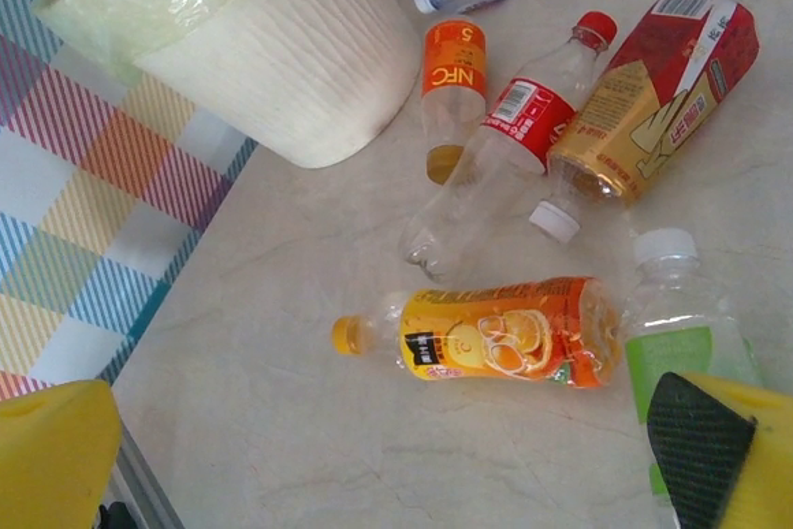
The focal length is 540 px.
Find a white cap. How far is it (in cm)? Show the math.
Position in the image: (547, 218)
Endpoints: (536, 209), (573, 234)
Size in the image = sqrt((573 - 536)^2 + (234 - 209)^2) = 45 px
Physical size: about 2.9 cm
Depth = focal length * physical size / size in the image = 540 * 2.9 / 45 = 34.8 cm
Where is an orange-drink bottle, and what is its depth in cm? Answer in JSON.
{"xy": [550, 330], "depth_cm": 29.7}
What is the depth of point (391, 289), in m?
0.468
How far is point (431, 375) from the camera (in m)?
0.359
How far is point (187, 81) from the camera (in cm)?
49.3
